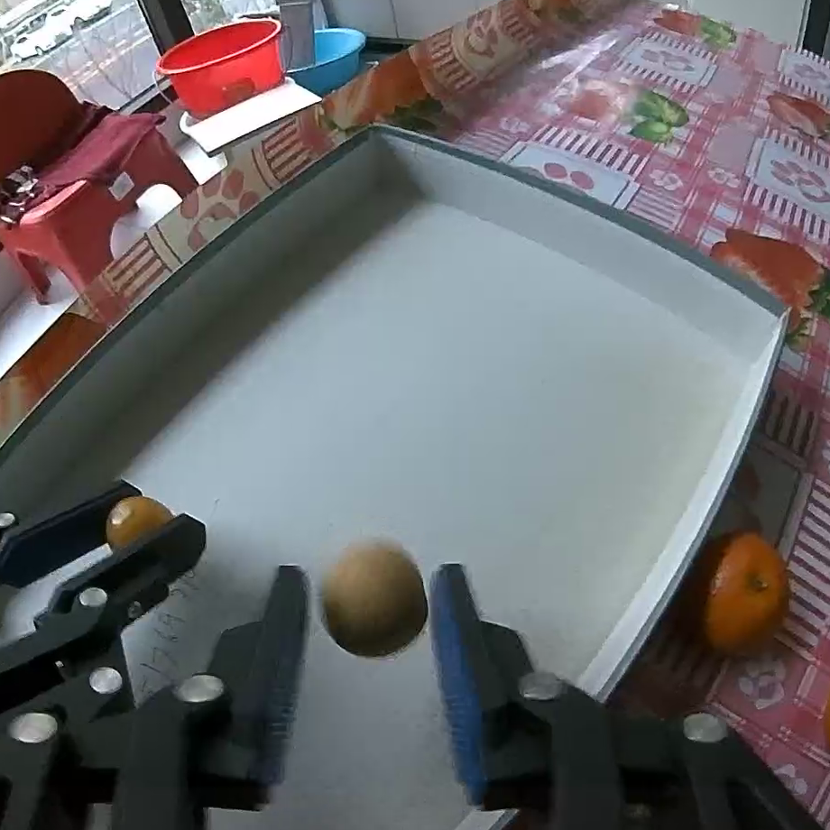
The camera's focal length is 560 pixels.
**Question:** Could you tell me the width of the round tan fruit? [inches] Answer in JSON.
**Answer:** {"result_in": 0.9}

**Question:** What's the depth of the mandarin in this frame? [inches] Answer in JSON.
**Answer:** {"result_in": 4.9}

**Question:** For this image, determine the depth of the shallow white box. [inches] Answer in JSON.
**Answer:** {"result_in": 8.0}

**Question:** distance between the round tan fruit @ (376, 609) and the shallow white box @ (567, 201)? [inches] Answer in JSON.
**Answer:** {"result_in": 7.2}

